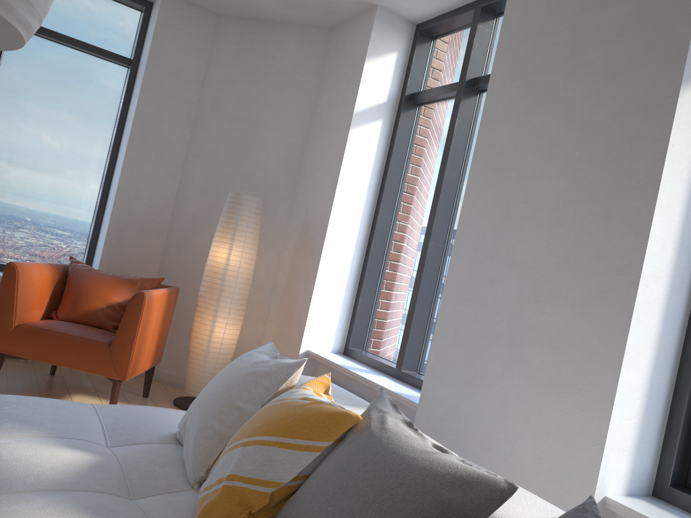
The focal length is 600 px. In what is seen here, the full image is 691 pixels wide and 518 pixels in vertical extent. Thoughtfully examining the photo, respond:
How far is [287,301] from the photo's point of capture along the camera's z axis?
433 cm

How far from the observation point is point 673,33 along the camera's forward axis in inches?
84.6

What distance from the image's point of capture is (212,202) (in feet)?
15.6

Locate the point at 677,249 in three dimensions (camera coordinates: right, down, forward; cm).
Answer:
(120, -4, 216)

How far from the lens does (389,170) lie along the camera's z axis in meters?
4.19

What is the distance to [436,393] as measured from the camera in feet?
9.25

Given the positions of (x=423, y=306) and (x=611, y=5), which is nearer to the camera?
(x=611, y=5)

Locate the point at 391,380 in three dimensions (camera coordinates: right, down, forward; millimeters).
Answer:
(271, 720, 3555)

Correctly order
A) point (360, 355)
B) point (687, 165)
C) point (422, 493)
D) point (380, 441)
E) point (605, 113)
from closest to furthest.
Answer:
point (422, 493) → point (380, 441) → point (687, 165) → point (605, 113) → point (360, 355)

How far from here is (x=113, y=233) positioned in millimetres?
4640

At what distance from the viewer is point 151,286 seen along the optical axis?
408 cm

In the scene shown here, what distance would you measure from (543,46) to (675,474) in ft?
6.04

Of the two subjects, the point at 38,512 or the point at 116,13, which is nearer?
the point at 38,512

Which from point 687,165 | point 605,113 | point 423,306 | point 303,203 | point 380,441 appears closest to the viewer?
point 380,441

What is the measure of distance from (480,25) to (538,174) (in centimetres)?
156

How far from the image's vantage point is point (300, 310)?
414 cm

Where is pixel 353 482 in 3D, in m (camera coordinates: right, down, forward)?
(0.02, 0.50, 1.33)

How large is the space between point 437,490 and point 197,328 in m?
3.16

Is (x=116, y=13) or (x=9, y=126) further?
(x=116, y=13)

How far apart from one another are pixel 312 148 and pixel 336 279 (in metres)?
1.06

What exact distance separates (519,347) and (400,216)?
1.86m

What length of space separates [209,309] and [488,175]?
2203 millimetres

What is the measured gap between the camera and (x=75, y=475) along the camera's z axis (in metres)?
1.70
